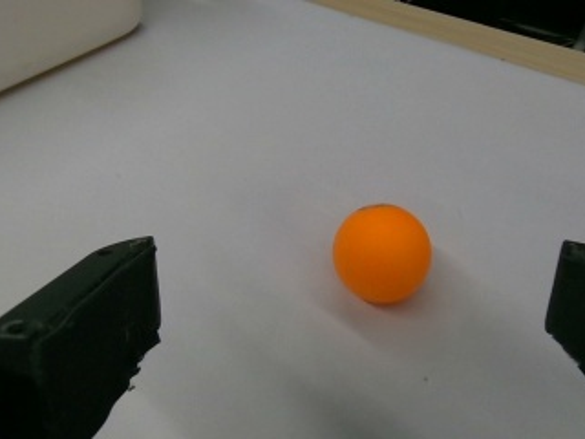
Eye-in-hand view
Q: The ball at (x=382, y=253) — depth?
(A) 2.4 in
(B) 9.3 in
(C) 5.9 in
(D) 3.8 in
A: C
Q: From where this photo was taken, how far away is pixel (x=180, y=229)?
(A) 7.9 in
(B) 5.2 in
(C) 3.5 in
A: A
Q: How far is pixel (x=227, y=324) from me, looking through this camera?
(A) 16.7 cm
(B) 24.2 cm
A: A
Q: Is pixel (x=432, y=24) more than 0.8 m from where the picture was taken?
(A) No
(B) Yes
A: A
